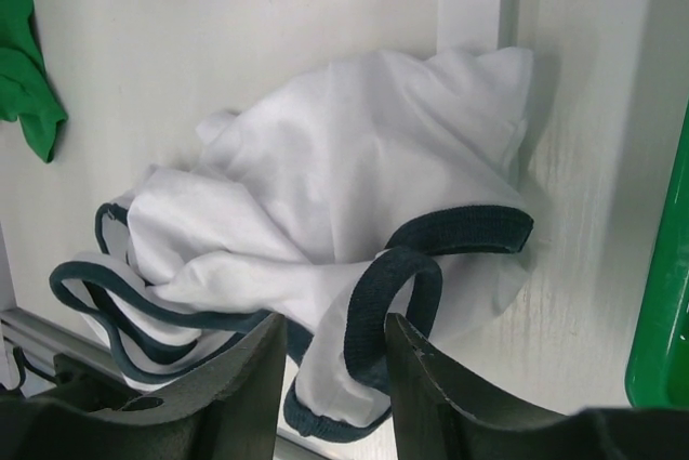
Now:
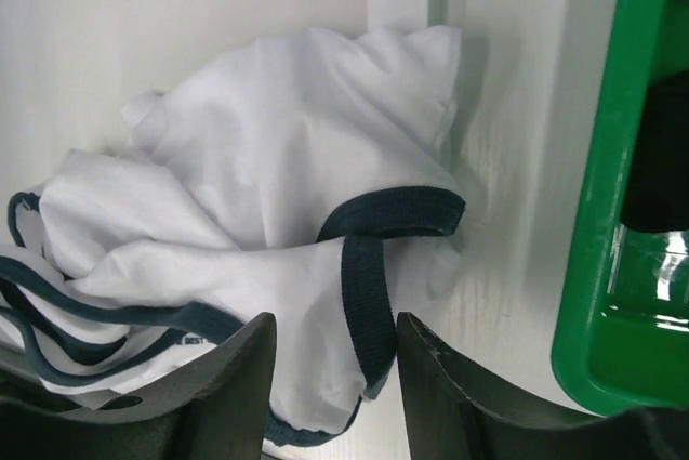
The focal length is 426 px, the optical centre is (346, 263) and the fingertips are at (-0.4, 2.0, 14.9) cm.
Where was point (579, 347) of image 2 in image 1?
[657, 372]
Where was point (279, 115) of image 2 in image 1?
[350, 135]
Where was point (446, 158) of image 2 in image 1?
[513, 175]
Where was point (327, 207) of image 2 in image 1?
[393, 224]
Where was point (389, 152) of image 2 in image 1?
[457, 171]
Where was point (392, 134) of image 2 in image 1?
[460, 154]
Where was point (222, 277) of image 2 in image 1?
[292, 288]
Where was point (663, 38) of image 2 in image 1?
out of view
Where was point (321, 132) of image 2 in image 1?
[391, 152]
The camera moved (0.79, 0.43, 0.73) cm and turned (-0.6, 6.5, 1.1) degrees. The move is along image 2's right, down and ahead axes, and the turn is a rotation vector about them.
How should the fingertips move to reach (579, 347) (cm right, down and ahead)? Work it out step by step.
In image 1: (657, 372)
Lens distortion: small, but there's too little parallax to triangulate reliably
Estimated depth ~ 14.0 cm
Right of the camera = (x - centre x) * depth / focal length = (579 - 346) * 14.0 / 426 = 7.7 cm
Down from the camera = (y - centre y) * depth / focal length = (347 - 263) * 14.0 / 426 = 2.8 cm
From the fingertips = (right, down, depth) - fingertips = (7.7, 2.8, 14.0) - (-0.4, 2.0, 14.9) = (8.1, 0.8, -0.9) cm
Between the fingers? no
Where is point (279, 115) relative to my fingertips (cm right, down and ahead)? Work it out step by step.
In image 1: (350, 135)
Lens distortion: small
Corrected for the turn = (350, 135) rotated by (0.6, -6.5, -1.1) degrees = (299, 130)
Parallax in x = 299 - 279 = 20 px
Pixels from centre = 299 - 346 = -47 px
Depth = (focal length * move right - pixels from centre * move ahead) / parallax = (426 * 0.79 - (-47) * 0.73) / 20 = (336.54 - (-34.31)) / 20 = 370.85 / 20 = 18.5 cm
Right of the camera = (x - centre x) * depth / focal length = (279 - 346) * 18.5 / 426 = -2.9 cm
Down from the camera = (y - centre y) * depth / focal length = (115 - 263) * 18.5 / 426 = -6.4 cm
From the fingertips = (right, down, depth) - fingertips = (-2.9, -6.4, 18.5) - (-0.4, 2.0, 14.9) = (-2.5, -8.4, 3.6) cm
Between the fingers? no
